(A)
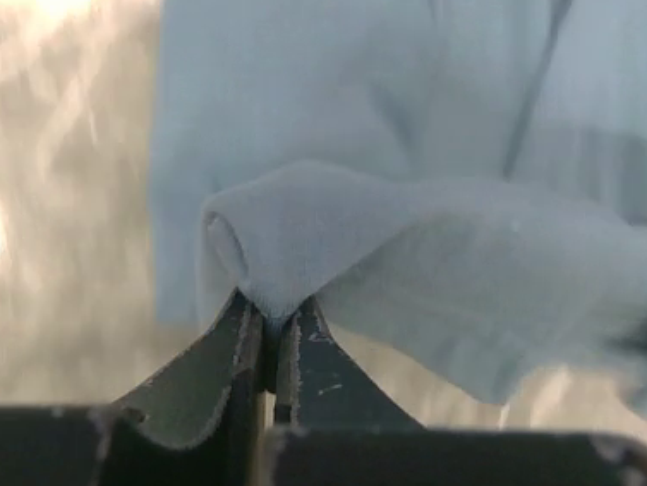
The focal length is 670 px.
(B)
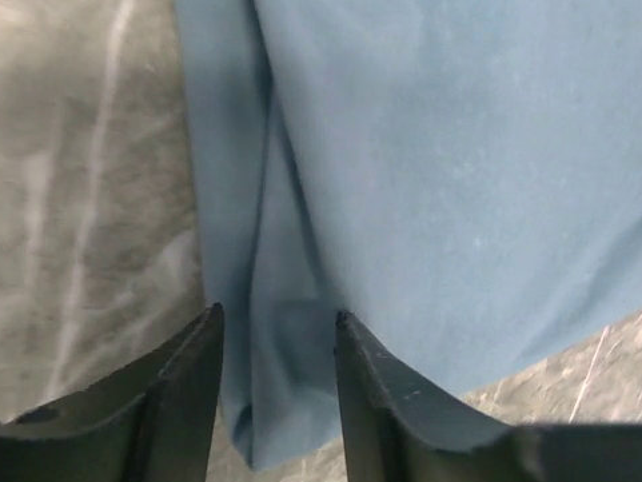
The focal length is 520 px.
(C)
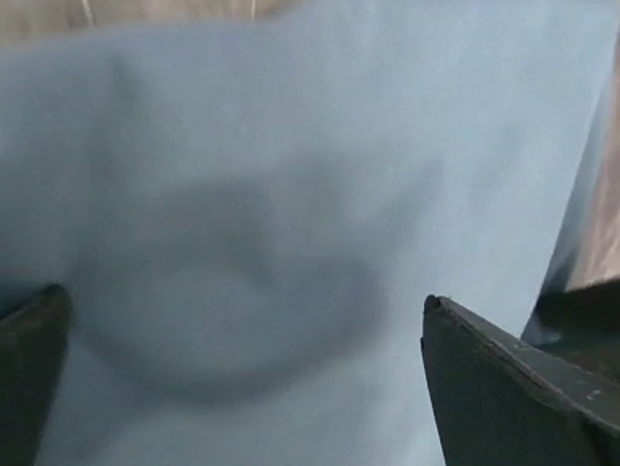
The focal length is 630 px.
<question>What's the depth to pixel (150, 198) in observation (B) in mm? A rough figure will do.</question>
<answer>144 mm.</answer>
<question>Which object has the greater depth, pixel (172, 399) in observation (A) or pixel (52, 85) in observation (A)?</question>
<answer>Pixel (52, 85) in observation (A).</answer>
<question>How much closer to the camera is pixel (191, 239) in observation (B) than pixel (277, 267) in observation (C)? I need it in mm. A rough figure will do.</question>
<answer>32 mm.</answer>
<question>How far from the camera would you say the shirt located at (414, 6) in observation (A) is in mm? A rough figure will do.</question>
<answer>265 mm.</answer>
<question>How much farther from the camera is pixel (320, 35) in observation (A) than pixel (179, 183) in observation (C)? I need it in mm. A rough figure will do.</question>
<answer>98 mm.</answer>
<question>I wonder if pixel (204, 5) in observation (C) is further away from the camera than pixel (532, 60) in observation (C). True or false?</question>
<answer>False.</answer>
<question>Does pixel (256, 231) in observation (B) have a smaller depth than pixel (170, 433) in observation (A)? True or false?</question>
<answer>False.</answer>
